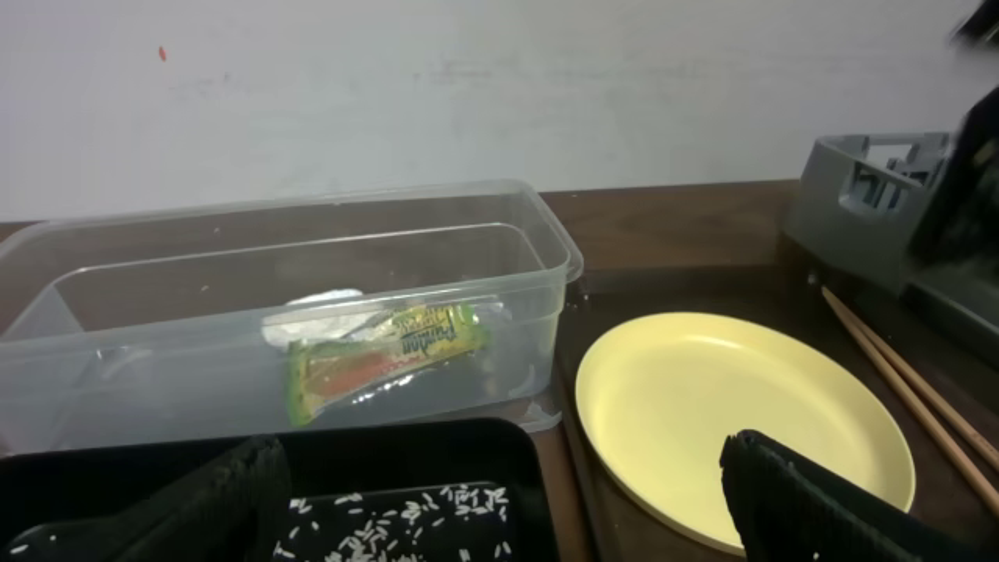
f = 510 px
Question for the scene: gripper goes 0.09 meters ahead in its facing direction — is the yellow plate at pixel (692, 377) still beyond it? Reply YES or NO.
YES

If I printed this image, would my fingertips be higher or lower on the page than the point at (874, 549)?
In the image, the fingertips appear higher than the point at (874, 549).

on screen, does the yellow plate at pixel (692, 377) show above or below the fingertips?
The yellow plate at pixel (692, 377) appears above the fingertips in the photo.

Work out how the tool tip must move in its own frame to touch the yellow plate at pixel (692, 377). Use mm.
Move 130 millimeters to the right, 139 millimeters down and 212 millimeters forward.

